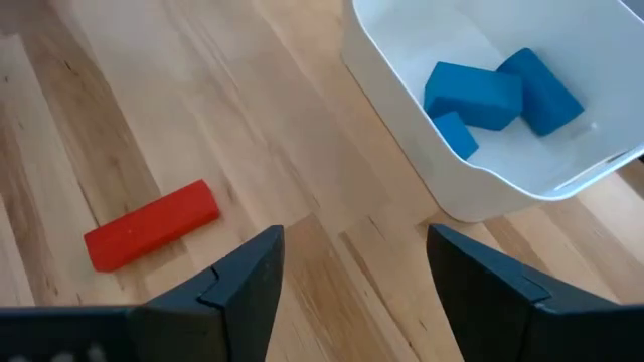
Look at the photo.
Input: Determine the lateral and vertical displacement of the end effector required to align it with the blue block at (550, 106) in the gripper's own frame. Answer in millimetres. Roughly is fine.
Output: Go 155mm right and 24mm up.
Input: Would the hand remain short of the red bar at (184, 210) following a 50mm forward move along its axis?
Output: Yes.
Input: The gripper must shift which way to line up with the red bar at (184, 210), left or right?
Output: Looks like left.
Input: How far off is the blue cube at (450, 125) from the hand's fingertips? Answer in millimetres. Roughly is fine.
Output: The fingertips are 147mm from the blue cube at (450, 125).
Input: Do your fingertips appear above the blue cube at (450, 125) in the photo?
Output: No.
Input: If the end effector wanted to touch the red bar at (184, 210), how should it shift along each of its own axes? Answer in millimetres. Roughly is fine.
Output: Measured from the fingertips in the tool frame, the red bar at (184, 210) lies 102mm left, 34mm down and 91mm forward.
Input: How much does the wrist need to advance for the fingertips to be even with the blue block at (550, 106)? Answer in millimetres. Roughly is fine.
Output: 151mm forward.
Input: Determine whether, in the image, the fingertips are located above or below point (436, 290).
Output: In the image, the fingertips are above point (436, 290).
